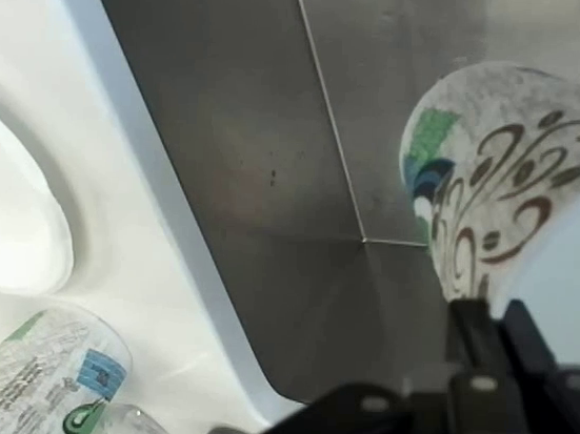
When the spot at pixel (224,270) and the spot at pixel (344,50) are compared by camera distance, the farther is the spot at pixel (344,50).
The estimated depth of the spot at pixel (160,166) from the camera is 344 mm.
Along the camera's viewing axis, the spot at pixel (483,236) is 169 mm out.
The scene depth at the spot at pixel (485,195) is 176 mm.
Checking the spot at pixel (276,360) against the spot at pixel (393,426), the one with less depth is the spot at pixel (393,426).
The 3D distance between the spot at pixel (276,360) and the spot at pixel (485,195) comes to 283 mm.
As the crow flies, the spot at pixel (344,50) to the spot at pixel (483,236) is 300 mm.
